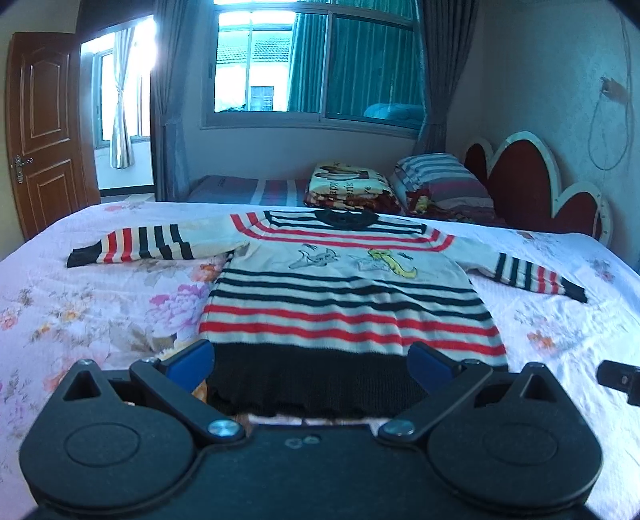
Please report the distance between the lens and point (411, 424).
0.06 metres.
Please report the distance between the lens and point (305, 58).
1.77 metres.
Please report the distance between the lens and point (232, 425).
0.06 metres.
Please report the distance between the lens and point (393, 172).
2.09 metres.
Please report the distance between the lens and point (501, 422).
0.05 metres.
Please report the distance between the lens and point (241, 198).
1.66 metres.
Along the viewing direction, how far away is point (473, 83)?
1.72 metres.
